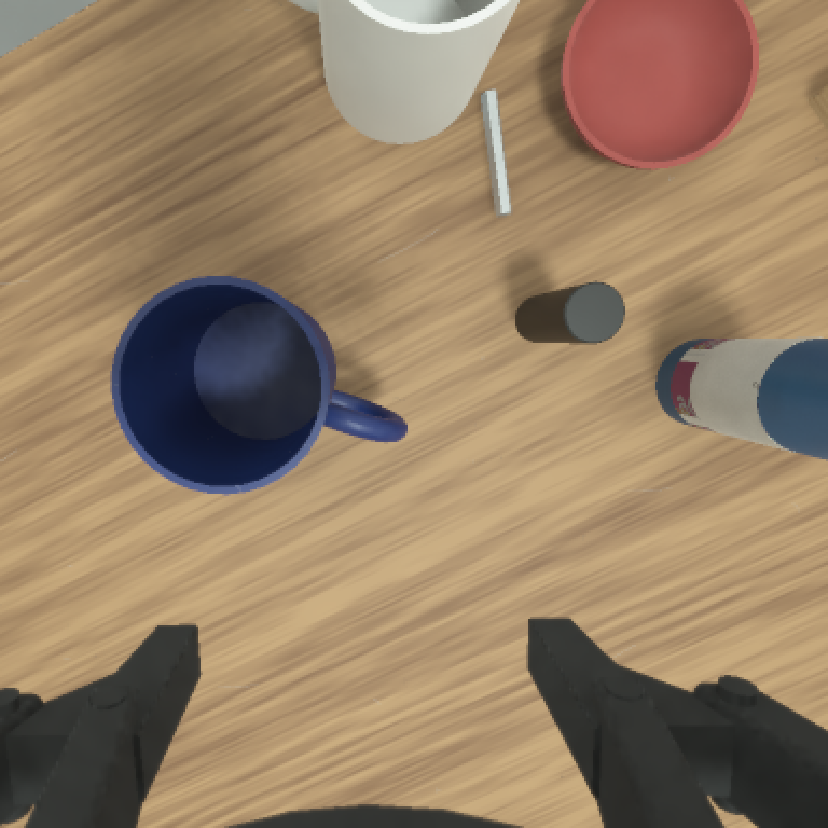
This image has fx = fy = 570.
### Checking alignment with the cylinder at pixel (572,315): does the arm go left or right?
right

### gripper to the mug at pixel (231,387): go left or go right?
left

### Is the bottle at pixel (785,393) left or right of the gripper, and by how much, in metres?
right by 0.16

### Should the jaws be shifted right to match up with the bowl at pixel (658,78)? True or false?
true

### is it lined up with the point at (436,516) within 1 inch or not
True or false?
false

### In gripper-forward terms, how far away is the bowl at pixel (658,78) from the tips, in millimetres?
217

